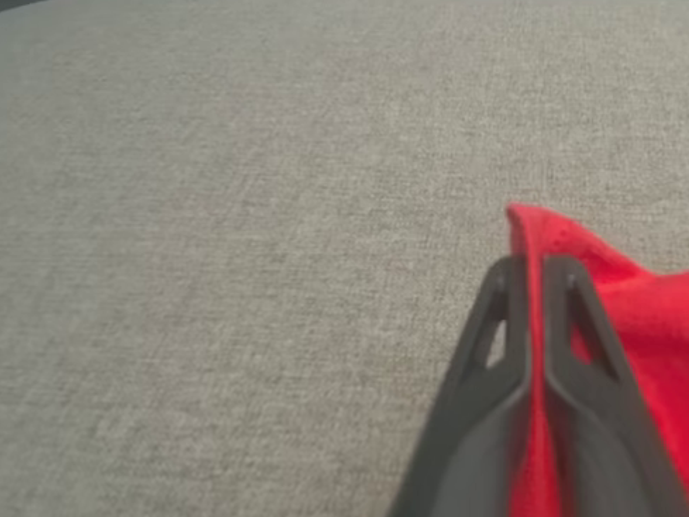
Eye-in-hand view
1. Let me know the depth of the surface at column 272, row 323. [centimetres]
16.7 cm.
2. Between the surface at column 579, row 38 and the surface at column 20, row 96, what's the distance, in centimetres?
The distance is about 19.7 cm.
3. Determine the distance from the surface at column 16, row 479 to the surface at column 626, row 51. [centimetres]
Just about 20.6 cm.
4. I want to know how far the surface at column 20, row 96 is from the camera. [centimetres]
27.0 cm or so.
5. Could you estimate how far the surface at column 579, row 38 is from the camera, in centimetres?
23.8 cm or so.
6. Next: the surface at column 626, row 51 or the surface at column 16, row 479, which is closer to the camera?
Pretty sure it's the surface at column 16, row 479.
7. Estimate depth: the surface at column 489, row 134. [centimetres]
It's 20.0 cm away.
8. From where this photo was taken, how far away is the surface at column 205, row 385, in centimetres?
Depth: 15.9 cm.
